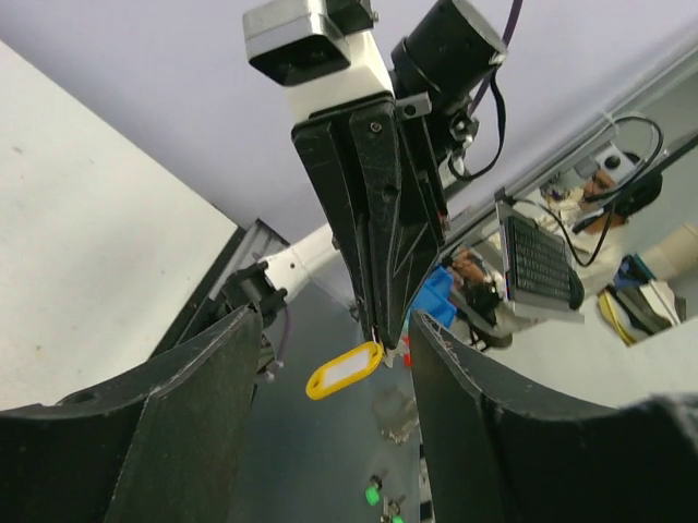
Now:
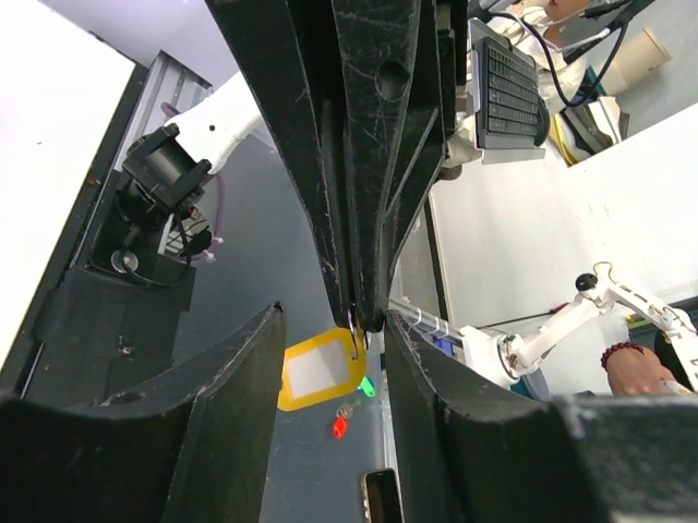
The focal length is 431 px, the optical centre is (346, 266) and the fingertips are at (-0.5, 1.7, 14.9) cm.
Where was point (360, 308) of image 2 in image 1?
[380, 326]
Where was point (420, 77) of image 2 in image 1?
[410, 202]
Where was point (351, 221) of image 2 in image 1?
[373, 270]
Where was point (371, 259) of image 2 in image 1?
[385, 291]
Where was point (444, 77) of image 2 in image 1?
[428, 206]
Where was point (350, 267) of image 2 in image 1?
[373, 299]
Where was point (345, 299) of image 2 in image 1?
[370, 321]
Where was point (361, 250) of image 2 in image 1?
[379, 286]
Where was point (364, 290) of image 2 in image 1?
[381, 312]
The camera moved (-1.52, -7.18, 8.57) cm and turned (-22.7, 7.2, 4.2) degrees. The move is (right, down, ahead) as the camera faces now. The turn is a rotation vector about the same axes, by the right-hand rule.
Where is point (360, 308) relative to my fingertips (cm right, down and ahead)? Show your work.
Match in image 1: (380, 326)
Lens distortion: small
With the camera's turn undone = (380, 326) rotated by (22.7, -7.2, -4.2) degrees = (323, 152)
Parallax in y = 152 - 308 = -156 px
Pixels from centre = 152 - 266 = -114 px
Depth = (focal length * move down - pixels from centre * move ahead) / parallax = (431 * (-7.18) - (-114) * 8.57) / (-156) = (-3094.58 - (-976.98)) / (-156) = -2117.6 / (-156) = 13.6 cm
Right of the camera = (x - centre x) * depth / focal length = (360 - 346) * 13.6 / 431 = 0.4 cm
Down from the camera = (y - centre y) * depth / focal length = (308 - 266) * 13.6 / 431 = 1.3 cm
From the fingertips = (right, down, depth) - fingertips = (0.4, 1.3, 13.6) - (-0.5, 1.7, 14.9) = (0.9, -0.4, -1.3) cm
Between the fingers? maybe
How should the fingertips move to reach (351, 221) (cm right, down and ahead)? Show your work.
Match in image 1: (373, 270)
Lens distortion: small
With the camera's turn undone = (373, 270) rotated by (22.7, -7.2, -4.2) degrees = (312, 90)
Parallax in y = 90 - 221 = -131 px
Pixels from centre = 90 - 266 = -176 px
Depth = (focal length * move down - pixels from centre * move ahead) / parallax = (431 * (-7.18) - (-176) * 8.57) / (-131) = (-3094.58 - (-1508.32)) / (-131) = -1586.26 / (-131) = 12.1 cm
Right of the camera = (x - centre x) * depth / focal length = (351 - 346) * 12.1 / 431 = 0.1 cm
Down from the camera = (y - centre y) * depth / focal length = (221 - 266) * 12.1 / 431 = -1.3 cm
From the fingertips = (right, down, depth) - fingertips = (0.1, -1.3, 12.1) - (-0.5, 1.7, 14.9) = (0.6, -3.0, -2.8) cm
Between the fingers? no
